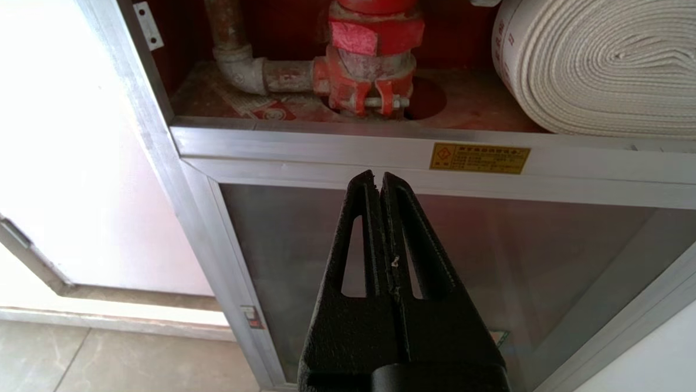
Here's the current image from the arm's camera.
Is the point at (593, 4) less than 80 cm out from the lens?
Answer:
yes
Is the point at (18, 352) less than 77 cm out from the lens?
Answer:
no
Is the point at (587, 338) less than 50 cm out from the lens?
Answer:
no
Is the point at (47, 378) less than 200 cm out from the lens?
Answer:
yes
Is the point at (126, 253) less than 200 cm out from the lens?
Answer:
yes
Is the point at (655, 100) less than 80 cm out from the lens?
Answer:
yes
